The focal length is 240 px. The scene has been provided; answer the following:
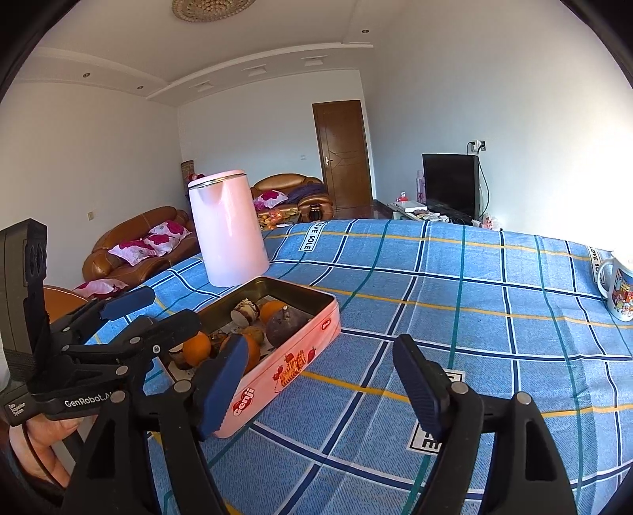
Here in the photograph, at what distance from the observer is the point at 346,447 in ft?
0.518

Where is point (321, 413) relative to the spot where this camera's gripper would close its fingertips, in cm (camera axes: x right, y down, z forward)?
(0.1, 8.9, 6.3)

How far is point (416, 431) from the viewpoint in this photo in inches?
6.24

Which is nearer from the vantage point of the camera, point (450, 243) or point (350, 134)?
point (450, 243)

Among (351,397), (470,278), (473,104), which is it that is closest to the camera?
(351,397)

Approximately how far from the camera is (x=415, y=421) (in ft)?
0.550

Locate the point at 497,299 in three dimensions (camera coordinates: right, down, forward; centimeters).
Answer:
(26.3, 3.9, 28.8)

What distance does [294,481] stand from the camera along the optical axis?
0.133 m

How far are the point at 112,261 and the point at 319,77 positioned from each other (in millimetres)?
4313

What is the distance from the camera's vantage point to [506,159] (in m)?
1.050

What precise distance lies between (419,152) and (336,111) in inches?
92.08

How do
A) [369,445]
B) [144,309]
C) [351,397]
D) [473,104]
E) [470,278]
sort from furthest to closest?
1. [473,104]
2. [144,309]
3. [470,278]
4. [351,397]
5. [369,445]

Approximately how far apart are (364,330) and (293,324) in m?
0.092

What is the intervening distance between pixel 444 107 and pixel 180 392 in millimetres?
2344

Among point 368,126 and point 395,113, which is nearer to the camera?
point 395,113

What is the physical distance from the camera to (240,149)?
3.822 metres

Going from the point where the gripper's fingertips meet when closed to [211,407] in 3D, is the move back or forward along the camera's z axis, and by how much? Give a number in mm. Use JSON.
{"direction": "back", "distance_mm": 61}

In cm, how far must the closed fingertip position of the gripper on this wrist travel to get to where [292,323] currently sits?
12.9

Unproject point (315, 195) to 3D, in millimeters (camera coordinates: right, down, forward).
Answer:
(-61, -1138, 3455)

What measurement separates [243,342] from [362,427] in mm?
136

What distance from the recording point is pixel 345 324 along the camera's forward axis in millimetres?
306

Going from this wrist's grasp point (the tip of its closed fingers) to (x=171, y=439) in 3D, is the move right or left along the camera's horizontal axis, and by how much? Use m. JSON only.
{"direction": "left", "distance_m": 0.044}

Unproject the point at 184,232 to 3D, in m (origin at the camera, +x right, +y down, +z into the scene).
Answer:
(-1.701, -0.513, 2.700)

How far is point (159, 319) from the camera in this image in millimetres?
371

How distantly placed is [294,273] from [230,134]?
438.4 centimetres

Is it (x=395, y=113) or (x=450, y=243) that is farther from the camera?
(x=395, y=113)

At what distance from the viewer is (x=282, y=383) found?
22.2 centimetres
